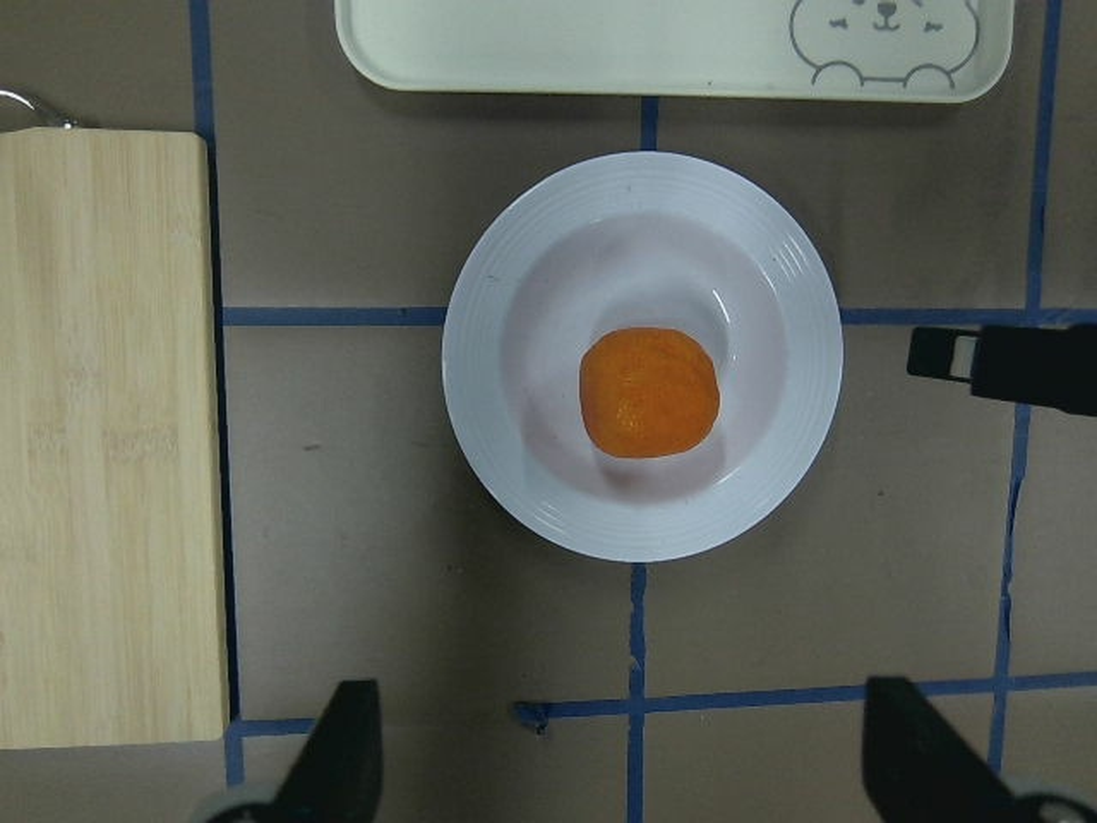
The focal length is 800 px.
Quick check: the orange wider than 14 centimetres?
No.
Any idea how wide the white round plate is in cm? Leave out the unit.
22.2
Say how far the orange seen at 648,393 is from the white round plate seen at 638,239. Measure in cm. Leave out the unit.
9.5
Say the depth of the orange. Measure in cm. Leave out the unit.
40.3
